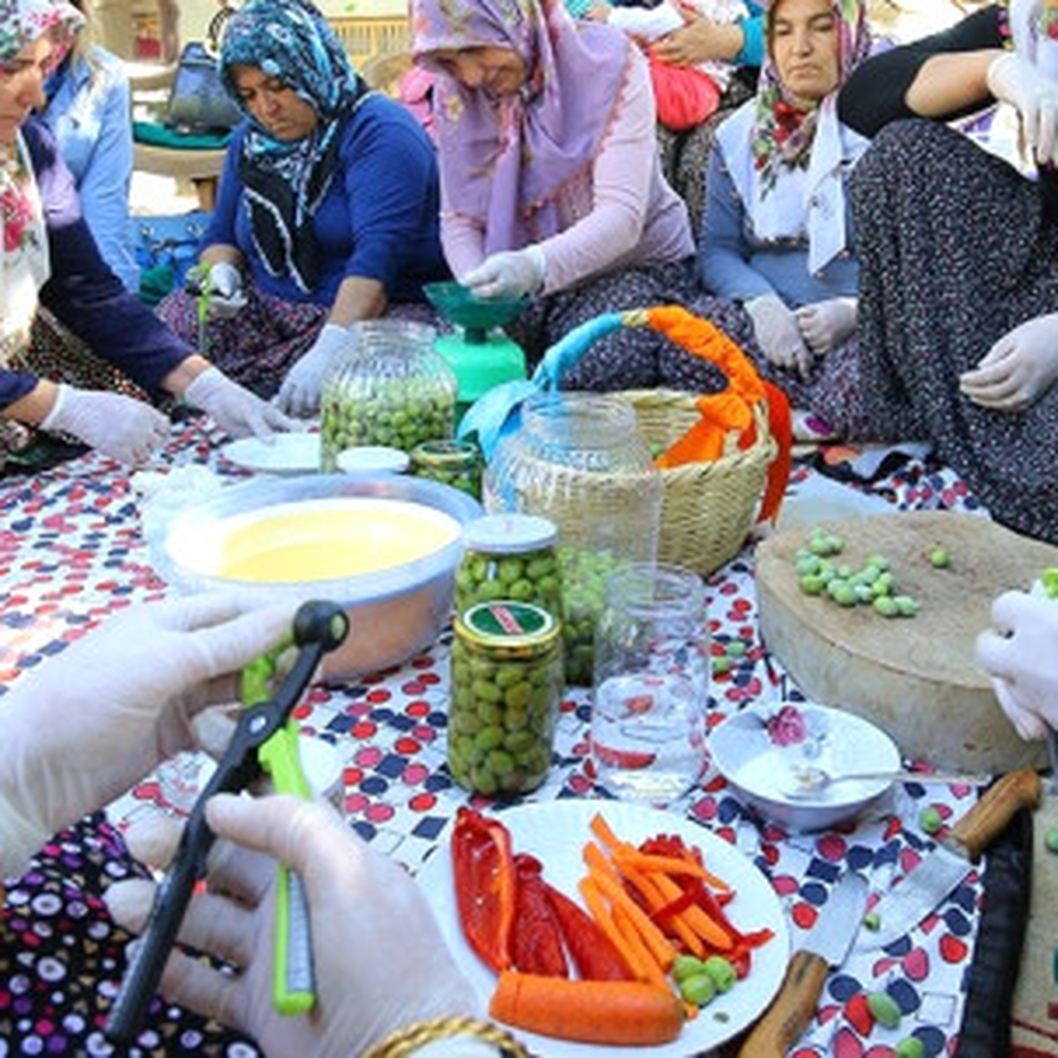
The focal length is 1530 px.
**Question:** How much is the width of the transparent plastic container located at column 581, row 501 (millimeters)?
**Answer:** 154

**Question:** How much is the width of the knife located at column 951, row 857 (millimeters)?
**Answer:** 30

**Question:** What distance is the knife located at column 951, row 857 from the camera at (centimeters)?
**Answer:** 109.9

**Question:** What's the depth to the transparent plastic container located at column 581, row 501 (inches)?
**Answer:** 52.0

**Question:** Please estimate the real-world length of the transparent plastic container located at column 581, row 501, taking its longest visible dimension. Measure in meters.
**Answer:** 0.254

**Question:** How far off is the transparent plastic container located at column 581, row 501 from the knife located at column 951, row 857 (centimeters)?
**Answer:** 42.7

